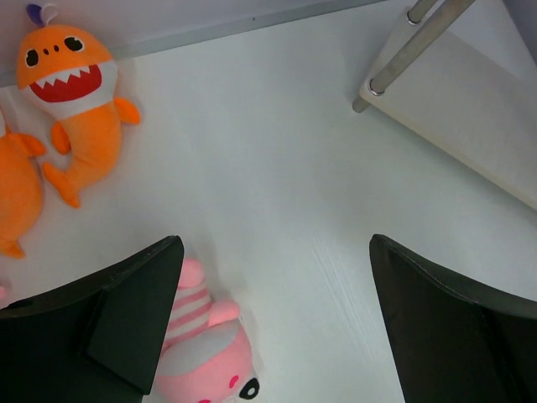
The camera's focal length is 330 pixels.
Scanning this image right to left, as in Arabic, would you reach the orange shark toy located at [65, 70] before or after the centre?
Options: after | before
after
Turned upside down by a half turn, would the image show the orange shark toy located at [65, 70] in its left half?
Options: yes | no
no
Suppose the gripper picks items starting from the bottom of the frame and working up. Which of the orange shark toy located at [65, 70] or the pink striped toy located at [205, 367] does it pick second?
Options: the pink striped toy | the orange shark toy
the orange shark toy
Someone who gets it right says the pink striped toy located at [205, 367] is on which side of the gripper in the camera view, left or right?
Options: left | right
left
